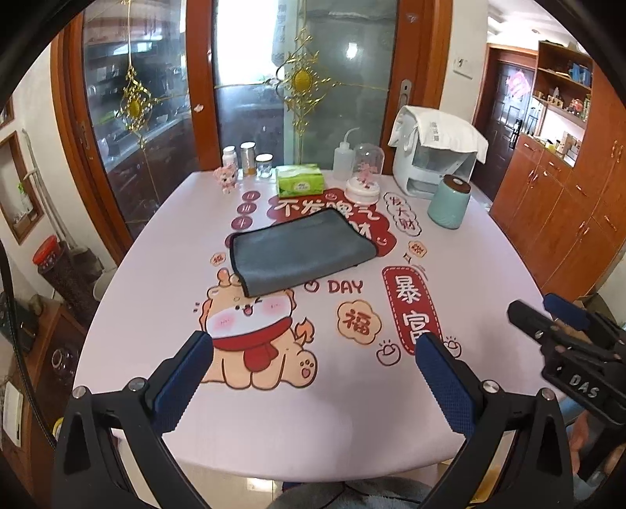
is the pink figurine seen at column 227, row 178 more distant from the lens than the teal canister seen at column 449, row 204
yes
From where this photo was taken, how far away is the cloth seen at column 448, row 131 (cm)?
around 55.0 centimetres
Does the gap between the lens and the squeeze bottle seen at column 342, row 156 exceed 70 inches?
no
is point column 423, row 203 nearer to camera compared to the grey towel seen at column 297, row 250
no
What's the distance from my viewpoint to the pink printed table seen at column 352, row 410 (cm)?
around 30.7 centimetres
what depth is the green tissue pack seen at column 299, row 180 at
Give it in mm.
around 653 millimetres
